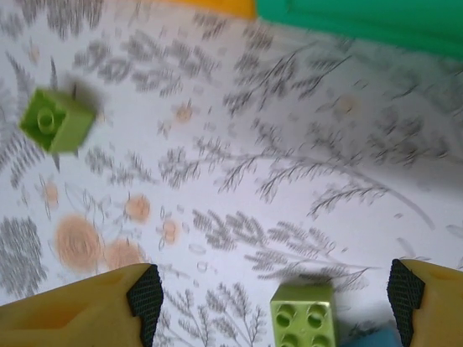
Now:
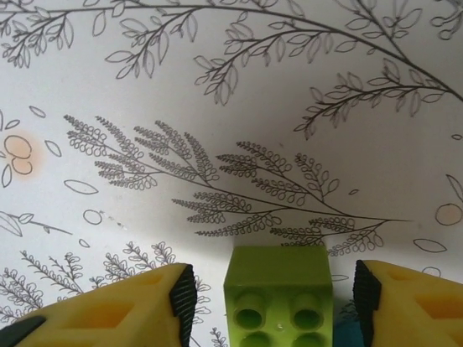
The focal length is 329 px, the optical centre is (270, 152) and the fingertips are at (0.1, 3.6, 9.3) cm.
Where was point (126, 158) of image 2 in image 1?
[221, 232]
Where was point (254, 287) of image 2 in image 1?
[286, 303]
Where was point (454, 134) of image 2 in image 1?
[396, 214]
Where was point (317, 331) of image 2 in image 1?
[325, 334]
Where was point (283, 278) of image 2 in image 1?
[302, 299]
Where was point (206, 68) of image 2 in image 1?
[261, 185]
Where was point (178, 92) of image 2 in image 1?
[247, 197]
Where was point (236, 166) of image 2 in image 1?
[278, 235]
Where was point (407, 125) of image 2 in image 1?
[368, 210]
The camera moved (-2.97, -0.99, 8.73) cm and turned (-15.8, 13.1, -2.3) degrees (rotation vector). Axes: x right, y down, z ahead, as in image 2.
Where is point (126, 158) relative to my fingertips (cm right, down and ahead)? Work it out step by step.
Match in image 1: (221, 232)
Lens distortion: small
Corrected for the turn = (221, 232) rotated by (15.8, -13.1, 2.3) degrees = (141, 138)
Disparity in y = 138 - 158 = -20 px
Pixels from centre = 138 - 152 = -14 px
Depth = (focal length * move down - pixels from centre * move ahead) / disparity = (329 * (-0.99) - (-14) * 8.73) / (-20) = (-325.71 - (-122.22)) / (-20) = -203.49 / (-20) = 10.2 cm
Right of the camera = (x - centre x) * depth / focal length = (126 - 270) * 10.2 / 329 = -4.5 cm
Down from the camera = (y - centre y) * depth / focal length = (158 - 152) * 10.2 / 329 = 0.2 cm
Offset = (right, down, depth) - fingertips = (-4.5, 0.2, 10.2) - (0.1, 3.6, 9.3) = (-4.6, -3.4, 0.9) cm
Between the fingers? no
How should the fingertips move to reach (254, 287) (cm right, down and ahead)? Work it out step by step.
Match in image 1: (286, 303)
Lens distortion: small
Corrected for the turn = (286, 303) rotated by (15.8, -13.1, 2.3) degrees = (207, 203)
Disparity in y = 203 - 287 = -84 px
Pixels from centre = 203 - 152 = 51 px
Depth = (focal length * move down - pixels from centre * move ahead) / disparity = (329 * (-0.99) - 51 * 8.73) / (-84) = (-325.71 - 445.23) / (-84) = -770.94 / (-84) = 9.2 cm
Right of the camera = (x - centre x) * depth / focal length = (254 - 270) * 9.2 / 329 = -0.4 cm
Down from the camera = (y - centre y) * depth / focal length = (287 - 152) * 9.2 / 329 = 3.8 cm
Offset = (right, down, depth) - fingertips = (-0.4, 3.8, 9.2) - (0.1, 3.6, 9.3) = (-0.5, 0.2, -0.1) cm
Between the fingers? yes
